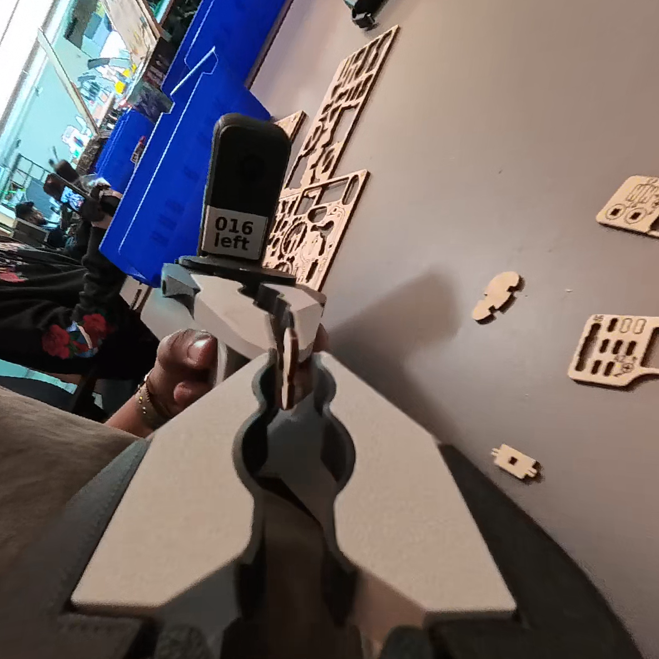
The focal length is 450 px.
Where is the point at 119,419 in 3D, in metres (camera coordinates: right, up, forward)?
(-0.176, -0.076, 0.354)

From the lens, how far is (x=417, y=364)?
256 mm

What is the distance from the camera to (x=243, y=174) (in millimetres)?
280

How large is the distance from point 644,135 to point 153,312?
672 millimetres

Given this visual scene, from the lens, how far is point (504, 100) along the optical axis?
30.8cm

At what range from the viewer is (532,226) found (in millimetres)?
245

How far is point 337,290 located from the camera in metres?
0.35

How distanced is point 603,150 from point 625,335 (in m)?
0.10

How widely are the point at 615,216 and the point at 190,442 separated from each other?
0.674 feet

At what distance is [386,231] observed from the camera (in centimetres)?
33.7

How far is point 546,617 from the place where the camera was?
6.0 cm

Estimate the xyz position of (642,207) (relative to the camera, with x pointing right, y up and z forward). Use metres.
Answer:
(0.127, 0.047, 0.205)

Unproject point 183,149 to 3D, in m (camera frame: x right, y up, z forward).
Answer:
(-0.188, 0.219, 0.591)

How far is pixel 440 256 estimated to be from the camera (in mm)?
284

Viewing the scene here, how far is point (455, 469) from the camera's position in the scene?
8.7 cm

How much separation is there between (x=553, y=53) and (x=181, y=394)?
0.29m
